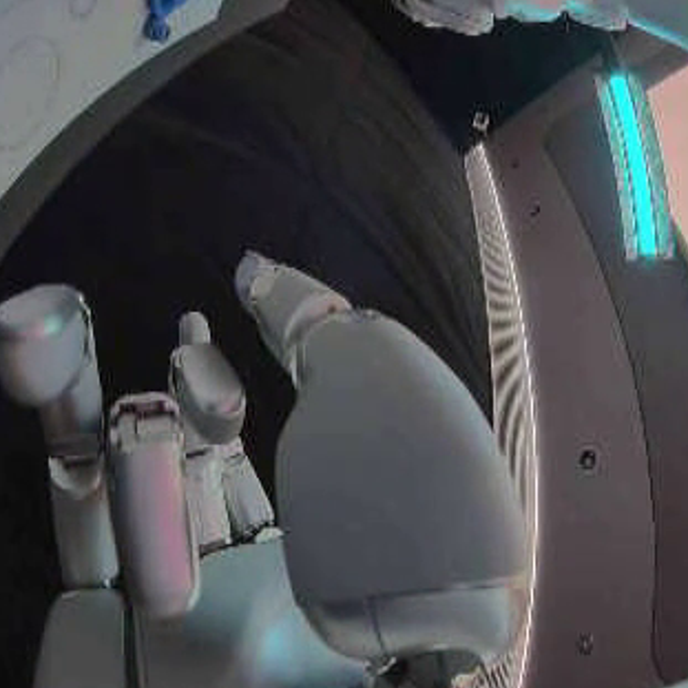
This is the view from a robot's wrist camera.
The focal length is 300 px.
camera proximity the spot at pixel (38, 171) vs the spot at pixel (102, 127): The spot at pixel (38, 171).
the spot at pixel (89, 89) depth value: 153 millimetres.
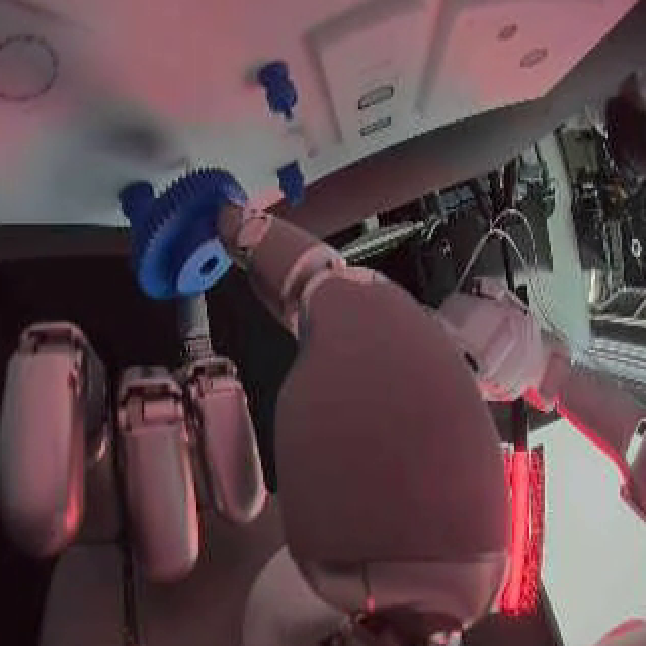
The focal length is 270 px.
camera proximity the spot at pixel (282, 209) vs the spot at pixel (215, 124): The spot at pixel (215, 124).
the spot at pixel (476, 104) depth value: 198 millimetres.
